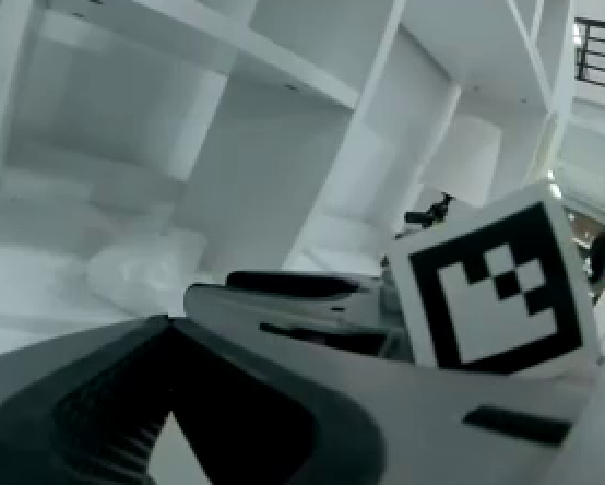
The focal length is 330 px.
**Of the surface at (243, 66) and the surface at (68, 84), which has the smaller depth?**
The surface at (243, 66), it seems.

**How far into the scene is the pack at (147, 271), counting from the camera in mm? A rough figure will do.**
The depth is 278 mm.

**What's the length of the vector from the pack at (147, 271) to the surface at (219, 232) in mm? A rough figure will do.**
The distance is about 130 mm.

